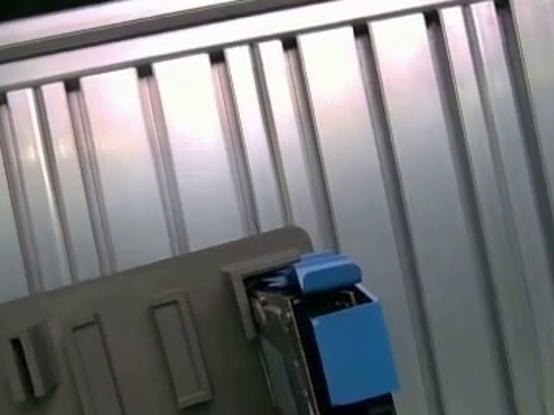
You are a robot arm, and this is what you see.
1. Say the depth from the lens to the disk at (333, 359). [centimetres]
Maybe 17.0 cm.
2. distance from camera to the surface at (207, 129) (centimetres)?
Close to 33.5 cm.
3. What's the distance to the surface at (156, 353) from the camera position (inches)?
Roughly 12.2 in from the viewpoint.
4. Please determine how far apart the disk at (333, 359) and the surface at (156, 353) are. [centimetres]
I'd say 16.3 cm.
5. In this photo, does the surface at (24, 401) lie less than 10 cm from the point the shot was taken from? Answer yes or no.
no
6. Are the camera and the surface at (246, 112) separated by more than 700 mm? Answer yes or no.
no
